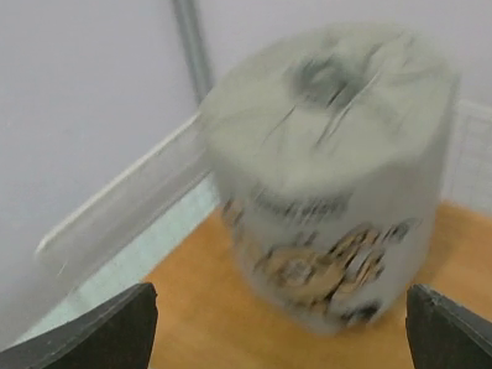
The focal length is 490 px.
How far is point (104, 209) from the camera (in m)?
0.243
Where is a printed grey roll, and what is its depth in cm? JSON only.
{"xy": [324, 129], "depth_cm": 17.6}
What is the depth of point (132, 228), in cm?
26.7
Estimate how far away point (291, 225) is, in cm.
18.3
